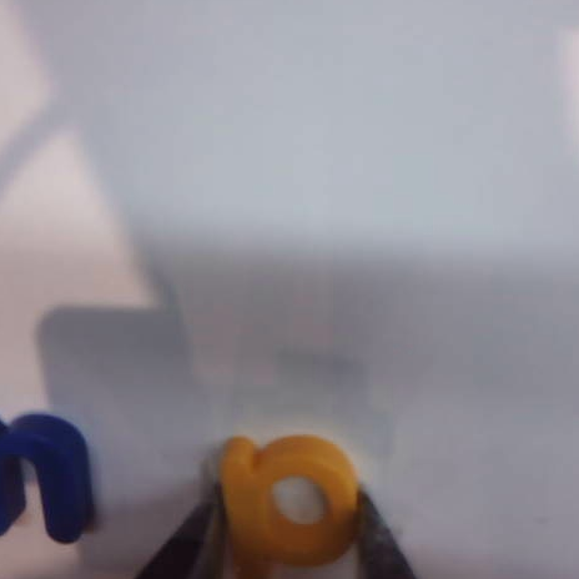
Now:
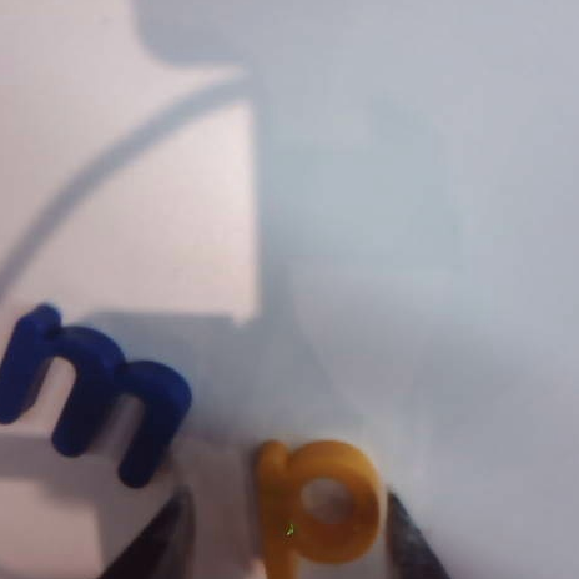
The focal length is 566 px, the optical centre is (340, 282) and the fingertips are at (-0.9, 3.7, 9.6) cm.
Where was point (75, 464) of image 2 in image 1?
[8, 539]
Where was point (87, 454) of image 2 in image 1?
[13, 527]
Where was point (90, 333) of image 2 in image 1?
out of view
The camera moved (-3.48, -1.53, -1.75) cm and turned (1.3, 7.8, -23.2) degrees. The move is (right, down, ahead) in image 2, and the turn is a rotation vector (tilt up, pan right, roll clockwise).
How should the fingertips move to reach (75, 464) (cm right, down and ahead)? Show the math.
In image 1: (8, 539)
Lens distortion: small
With the camera's turn undone = (8, 539) rotated by (-1.3, -7.8, 23.2) degrees = (-197, 397)
Parallax in x = -197 - 75 = -272 px
Pixels from centre = -197 - 340 = -537 px
Depth = (focal length × move right - pixels from centre × move ahead) / parallax = (566 × (-3.48) - (-537) × (-1.75)) / (-272) = (-1969.68 - 939.75) / (-272) = -2909.43 / (-272) = 10.7 cm
Right of the camera = (x - centre x) × depth / focal length = (75 - 340) × 10.7 / 566 = -5.0 cm
Down from the camera = (y - centre y) × depth / focal length = (464 - 282) × 10.7 / 566 = 3.4 cm
Offset = (right, down, depth) - fingertips = (-5.0, 3.4, 10.7) - (-0.9, 3.7, 9.6) = (-4.1, -0.3, 1.1) cm
Would the fingertips close on that exact spot? maybe
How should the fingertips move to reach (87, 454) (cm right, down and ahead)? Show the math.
In image 1: (13, 527)
Lens distortion: small
With the camera's turn undone = (13, 527) rotated by (-1.3, -7.8, 23.2) degrees = (-186, 386)
Parallax in x = -186 - 87 = -273 px
Pixels from centre = -186 - 340 = -526 px
Depth = (focal length × move right - pixels from centre × move ahead) / parallax = (566 × (-3.48) - (-526) × (-1.75)) / (-273) = (-1969.68 - 920.5) / (-273) = -2890.18 / (-273) = 10.6 cm
Right of the camera = (x - centre x) × depth / focal length = (87 - 340) × 10.6 / 566 = -4.7 cm
Down from the camera = (y - centre y) × depth / focal length = (454 - 282) × 10.6 / 566 = 3.2 cm
Offset = (right, down, depth) - fingertips = (-4.7, 3.2, 10.6) - (-0.9, 3.7, 9.6) = (-3.8, -0.5, 1.0) cm
Would the fingertips close on that exact spot? maybe
